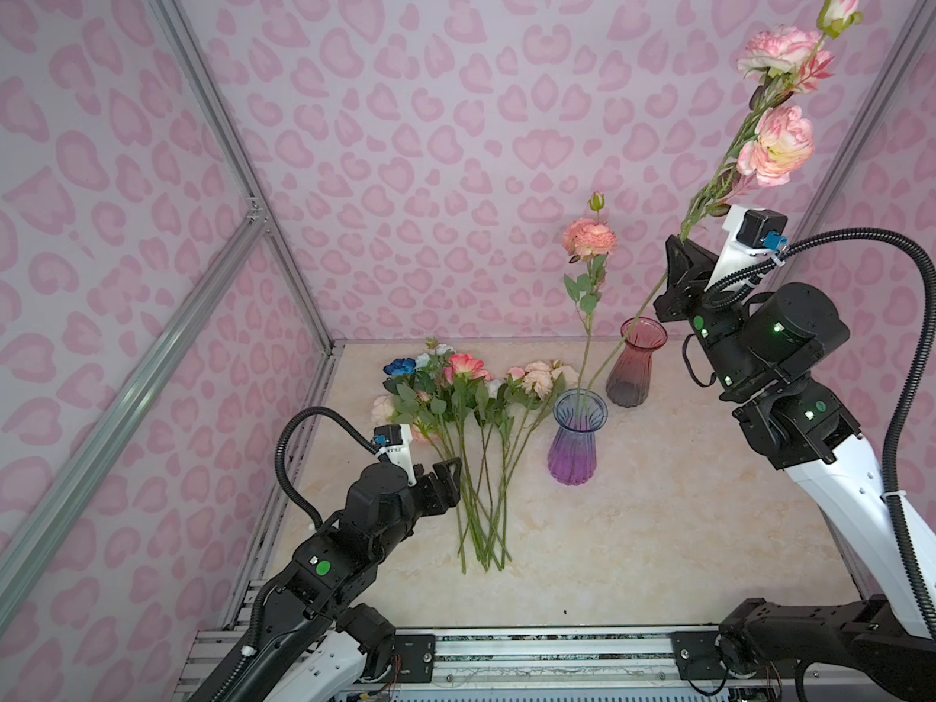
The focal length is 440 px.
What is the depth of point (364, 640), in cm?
63.7
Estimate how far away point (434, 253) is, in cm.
106.5
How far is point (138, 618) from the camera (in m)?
0.671
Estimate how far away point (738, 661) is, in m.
0.657
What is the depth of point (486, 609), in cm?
80.2
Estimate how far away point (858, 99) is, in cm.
81.4
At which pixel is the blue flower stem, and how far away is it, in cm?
(397, 366), 104.5 cm
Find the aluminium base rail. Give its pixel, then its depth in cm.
(491, 661), 76.4 cm
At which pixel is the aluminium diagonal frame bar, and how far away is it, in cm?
(83, 460), 55.5 cm
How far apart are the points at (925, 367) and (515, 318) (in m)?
0.901
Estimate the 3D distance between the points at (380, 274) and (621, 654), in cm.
96.1
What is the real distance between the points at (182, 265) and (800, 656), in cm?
109.0
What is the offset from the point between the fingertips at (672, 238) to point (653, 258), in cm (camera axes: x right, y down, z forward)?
-2.2, 2.3, 0.5
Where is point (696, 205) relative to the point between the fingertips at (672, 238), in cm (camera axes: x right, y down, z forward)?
1.1, -2.3, -4.5
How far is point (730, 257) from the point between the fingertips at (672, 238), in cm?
10.8
